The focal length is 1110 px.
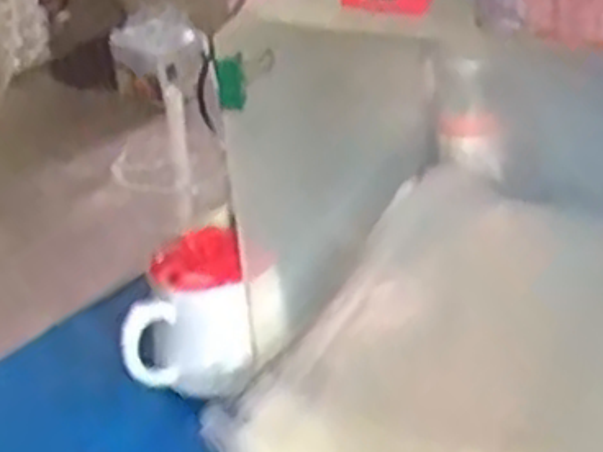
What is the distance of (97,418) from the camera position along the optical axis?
77.4cm

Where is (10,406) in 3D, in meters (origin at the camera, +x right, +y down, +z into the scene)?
(-0.199, 0.123, 0.788)

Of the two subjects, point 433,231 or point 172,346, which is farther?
point 433,231

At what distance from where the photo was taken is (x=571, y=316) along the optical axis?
870 millimetres

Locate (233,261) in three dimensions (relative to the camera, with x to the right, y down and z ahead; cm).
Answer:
(-4.4, 2.3, 73.5)

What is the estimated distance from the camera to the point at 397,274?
2.786 feet

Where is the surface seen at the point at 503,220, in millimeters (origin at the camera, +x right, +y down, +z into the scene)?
(165, -5, 902)

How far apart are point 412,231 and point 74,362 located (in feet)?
0.890

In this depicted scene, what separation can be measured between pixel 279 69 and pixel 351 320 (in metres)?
0.203

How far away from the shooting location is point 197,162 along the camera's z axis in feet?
2.665

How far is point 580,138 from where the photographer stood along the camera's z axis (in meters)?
0.853

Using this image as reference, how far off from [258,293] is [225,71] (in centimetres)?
17.2

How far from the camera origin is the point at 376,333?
0.814 meters

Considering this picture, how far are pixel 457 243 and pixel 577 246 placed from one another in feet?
0.316

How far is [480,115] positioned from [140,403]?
35.5 cm

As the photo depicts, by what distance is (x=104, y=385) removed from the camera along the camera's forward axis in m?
0.777

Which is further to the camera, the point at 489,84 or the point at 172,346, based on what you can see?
the point at 489,84

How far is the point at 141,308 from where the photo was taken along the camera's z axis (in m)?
0.739

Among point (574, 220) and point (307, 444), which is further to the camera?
point (574, 220)

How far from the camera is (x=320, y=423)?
722mm

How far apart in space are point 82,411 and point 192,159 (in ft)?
0.621
